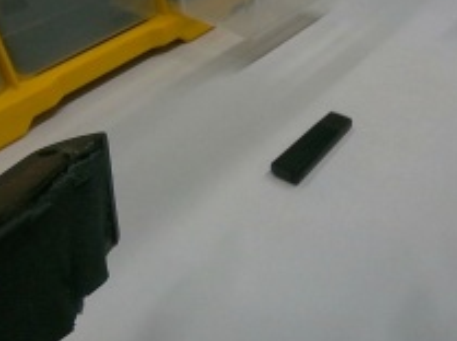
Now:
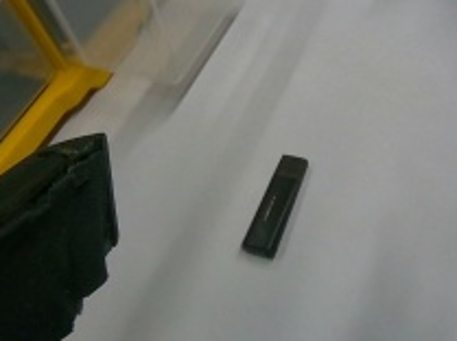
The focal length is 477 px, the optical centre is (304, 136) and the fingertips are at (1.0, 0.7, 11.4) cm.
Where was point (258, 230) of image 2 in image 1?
[289, 156]
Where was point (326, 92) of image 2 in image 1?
[385, 82]
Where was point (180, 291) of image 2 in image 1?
[204, 189]
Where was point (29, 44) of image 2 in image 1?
out of view
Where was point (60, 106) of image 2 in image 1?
[150, 38]
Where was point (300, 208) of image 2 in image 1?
[334, 155]
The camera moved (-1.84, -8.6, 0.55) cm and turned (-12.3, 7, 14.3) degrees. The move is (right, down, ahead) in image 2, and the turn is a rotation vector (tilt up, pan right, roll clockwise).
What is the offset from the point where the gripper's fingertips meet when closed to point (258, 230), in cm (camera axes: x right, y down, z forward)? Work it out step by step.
In image 1: (289, 156)
Lens distortion: small
Corrected for the turn = (289, 156) rotated by (12.3, -7, -14.3) degrees = (223, 64)
Shift in y = 64 - 230 = -166 px
Pixels from centre = 64 - 136 = -72 px
Depth = (focal length * move down - pixels from centre * move ahead) / shift = (477 * (-8.6) - (-72) * 0.55) / (-166) = (-4102.2 - (-39.6)) / (-166) = -4062.6 / (-166) = 24.5 cm
Right of the camera = (x - centre x) * depth / focal length = (258 - 304) * 24.5 / 477 = -2.4 cm
Down from the camera = (y - centre y) * depth / focal length = (230 - 136) * 24.5 / 477 = 4.8 cm
Offset = (right, down, depth) - fingertips = (-2.4, 4.8, 24.5) - (1.0, 0.7, 11.4) = (-3.4, 4.1, 13.1) cm
Between the fingers? no
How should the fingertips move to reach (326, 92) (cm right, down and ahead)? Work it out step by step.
In image 1: (385, 82)
Lens distortion: small
Corrected for the turn = (385, 82) rotated by (12.3, -7, -14.3) degrees = (299, -36)
Shift in y = -36 - 92 = -128 px
Pixels from centre = -36 - 136 = -172 px
Depth = (focal length * move down - pixels from centre * move ahead) / shift = (477 * (-8.6) - (-172) * 0.55) / (-128) = (-4102.2 - (-94.6)) / (-128) = -4007.6 / (-128) = 31.3 cm
Right of the camera = (x - centre x) * depth / focal length = (326 - 304) * 31.3 / 477 = 1.4 cm
Down from the camera = (y - centre y) * depth / focal length = (92 - 136) * 31.3 / 477 = -2.9 cm
Offset = (right, down, depth) - fingertips = (1.4, -2.9, 31.3) - (1.0, 0.7, 11.4) = (0.4, -3.6, 19.9) cm
Between the fingers? no
